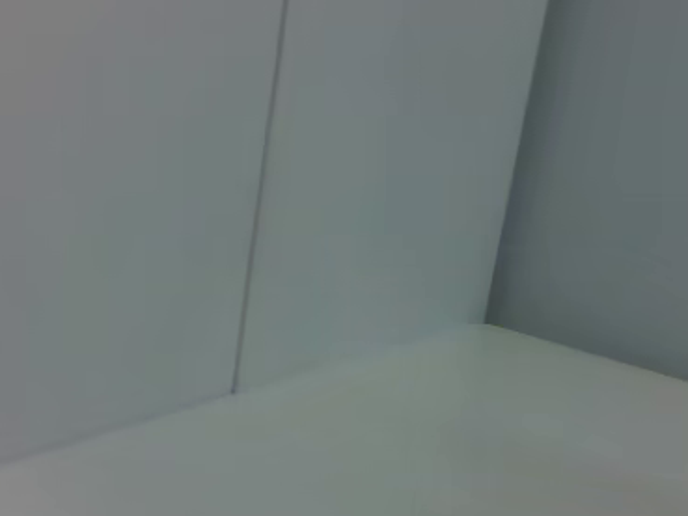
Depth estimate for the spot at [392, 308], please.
Approximately 0.908 meters.

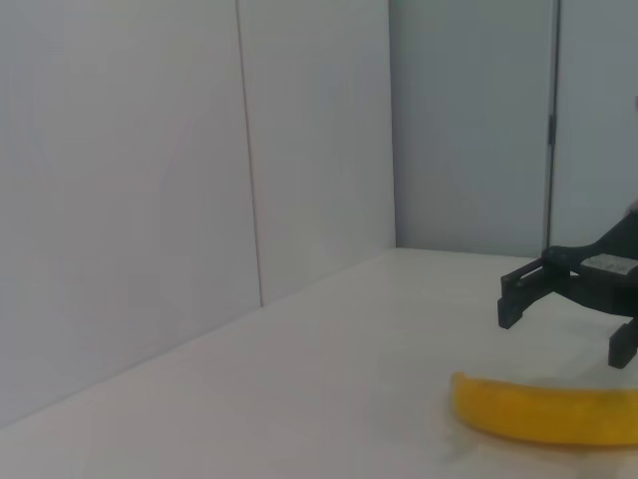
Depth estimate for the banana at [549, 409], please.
Approximately 0.413 meters.

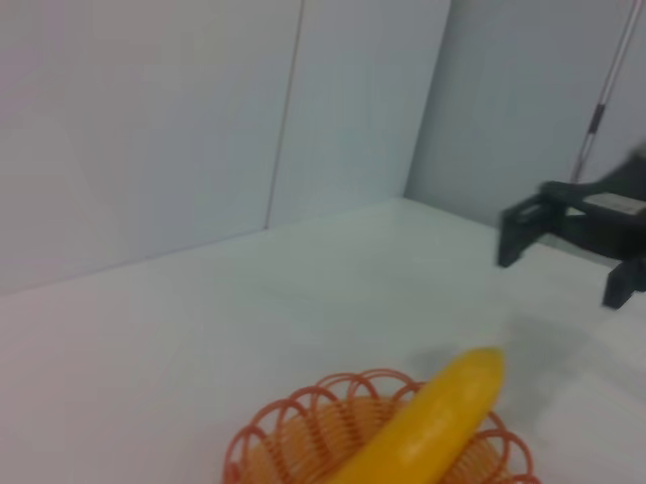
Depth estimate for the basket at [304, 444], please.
Approximately 0.313 meters.

